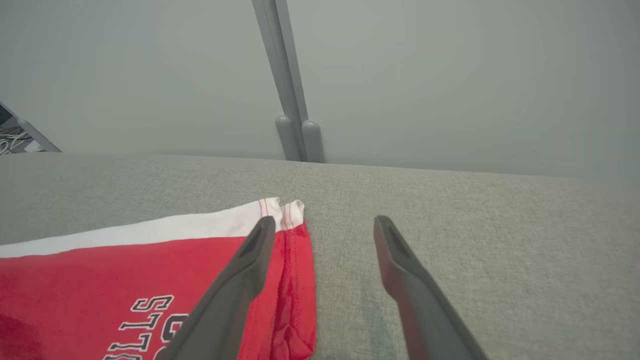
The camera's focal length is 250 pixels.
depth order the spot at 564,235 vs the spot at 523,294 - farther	The spot at 564,235.
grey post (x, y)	287,90
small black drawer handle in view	No.
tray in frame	No.
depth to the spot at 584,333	13.4cm.
